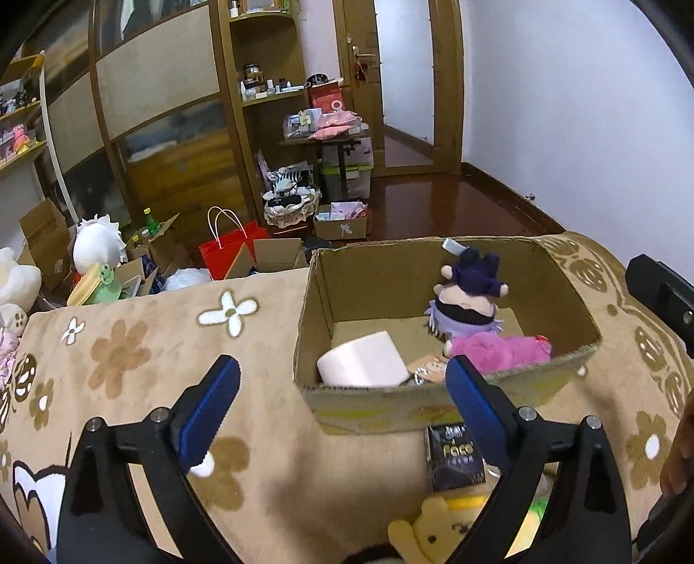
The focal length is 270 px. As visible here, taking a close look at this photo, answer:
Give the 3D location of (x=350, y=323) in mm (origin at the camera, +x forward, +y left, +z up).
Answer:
(317, -8, -48)

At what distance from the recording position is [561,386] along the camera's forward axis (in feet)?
0.572

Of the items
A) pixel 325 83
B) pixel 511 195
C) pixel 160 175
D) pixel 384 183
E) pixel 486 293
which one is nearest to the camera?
pixel 486 293

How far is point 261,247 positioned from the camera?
2.742ft

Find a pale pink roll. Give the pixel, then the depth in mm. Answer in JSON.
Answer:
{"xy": [360, 359], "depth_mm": 196}

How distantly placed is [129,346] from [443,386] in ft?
1.427

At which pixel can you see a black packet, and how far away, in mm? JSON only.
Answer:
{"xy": [453, 451], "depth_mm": 178}

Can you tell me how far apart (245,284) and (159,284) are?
0.700 meters

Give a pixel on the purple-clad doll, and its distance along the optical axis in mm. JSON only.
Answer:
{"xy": [466, 299], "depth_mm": 245}

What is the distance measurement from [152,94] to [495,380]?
144.4 cm

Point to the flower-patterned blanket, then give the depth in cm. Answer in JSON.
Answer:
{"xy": [130, 346], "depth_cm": 31.3}

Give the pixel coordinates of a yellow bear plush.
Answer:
(433, 536)

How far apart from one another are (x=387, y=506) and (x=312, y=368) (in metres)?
0.140

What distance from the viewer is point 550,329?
8.46 inches

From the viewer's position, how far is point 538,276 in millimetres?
238

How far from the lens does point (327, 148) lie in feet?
4.335

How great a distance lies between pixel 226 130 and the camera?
1008mm

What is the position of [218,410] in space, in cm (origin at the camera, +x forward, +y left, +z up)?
(8.1, 4.5, -4.5)

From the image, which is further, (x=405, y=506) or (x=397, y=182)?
(x=397, y=182)

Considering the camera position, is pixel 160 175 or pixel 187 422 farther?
pixel 160 175

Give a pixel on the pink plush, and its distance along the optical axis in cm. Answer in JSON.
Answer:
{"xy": [498, 349], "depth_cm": 22.0}

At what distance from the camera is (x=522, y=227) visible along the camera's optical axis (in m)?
1.323

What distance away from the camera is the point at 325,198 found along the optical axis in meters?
1.468
